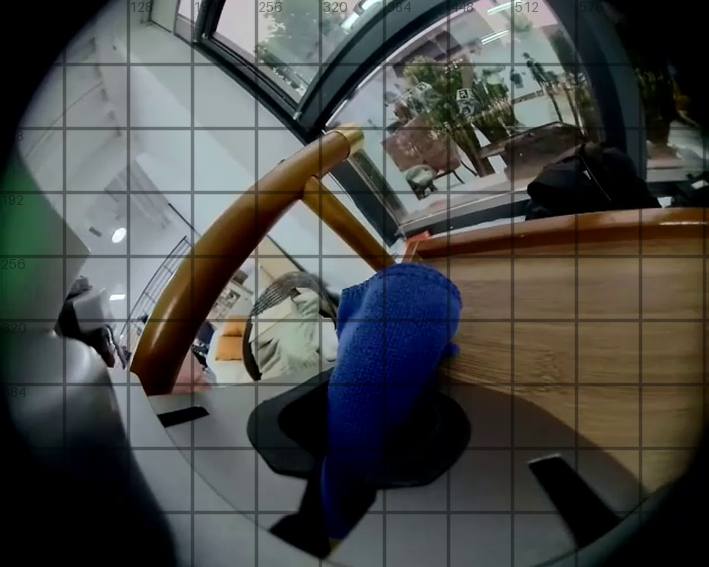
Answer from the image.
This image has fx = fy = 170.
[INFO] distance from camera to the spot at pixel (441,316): 5.7 centimeters
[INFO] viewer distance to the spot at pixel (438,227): 60.9 centimeters
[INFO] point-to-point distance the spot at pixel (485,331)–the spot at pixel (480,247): 6.2 centimeters
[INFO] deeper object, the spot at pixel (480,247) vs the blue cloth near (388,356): the spot at pixel (480,247)
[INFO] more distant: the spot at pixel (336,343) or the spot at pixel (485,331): the spot at pixel (336,343)
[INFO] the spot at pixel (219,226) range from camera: 7.0 centimeters
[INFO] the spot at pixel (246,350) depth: 67.0 centimeters
